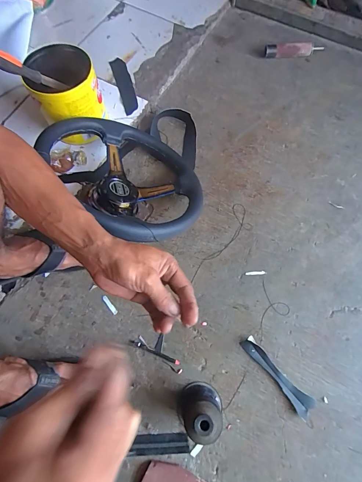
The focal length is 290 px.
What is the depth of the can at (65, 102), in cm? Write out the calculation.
Edge pixels: (36, 49), (94, 139)
True span across the line of sight ≈ 25.4 cm
Span in the image = √((94 − 36)² + (139 − 49)²) = 107 px
Depth = focal length × true span / span in the image = 290 × 25.4 / 107 = 68.8 cm
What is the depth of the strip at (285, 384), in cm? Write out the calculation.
Edge pixels: (240, 341), (309, 411)
True span across the line of sight ≈ 18.6 cm
Span in the image = √((309 − 240)² + (411 − 341)²) = 98 px
Depth = focal length × true span / span in the image = 290 × 18.6 / 98 = 55.0 cm
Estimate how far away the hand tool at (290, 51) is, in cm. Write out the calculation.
Edge pixels: (264, 51), (324, 48)
True span across the line of sight ≈ 17.6 cm
Span in the image = √((324 − 264)² + (51 − 48)²) = 60 px
Depth = focal length × true span / span in the image = 290 × 17.6 / 60 = 85.1 cm
